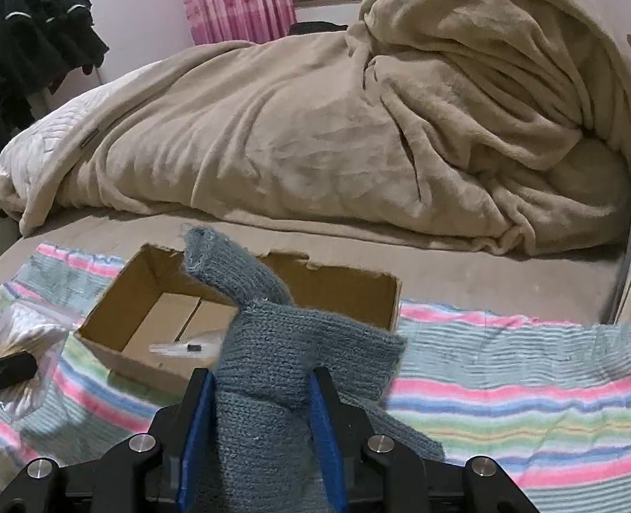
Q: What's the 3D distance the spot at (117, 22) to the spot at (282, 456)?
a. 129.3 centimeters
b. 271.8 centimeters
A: b
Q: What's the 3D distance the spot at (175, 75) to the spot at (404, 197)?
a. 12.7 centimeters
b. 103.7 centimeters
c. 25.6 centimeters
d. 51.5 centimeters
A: d
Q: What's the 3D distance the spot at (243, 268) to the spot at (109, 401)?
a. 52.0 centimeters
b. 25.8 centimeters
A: b
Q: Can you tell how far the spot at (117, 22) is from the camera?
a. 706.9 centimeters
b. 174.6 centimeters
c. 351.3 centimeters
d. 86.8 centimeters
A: b
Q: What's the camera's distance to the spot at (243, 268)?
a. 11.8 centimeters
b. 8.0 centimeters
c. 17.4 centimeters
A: a
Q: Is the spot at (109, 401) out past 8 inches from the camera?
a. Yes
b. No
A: a
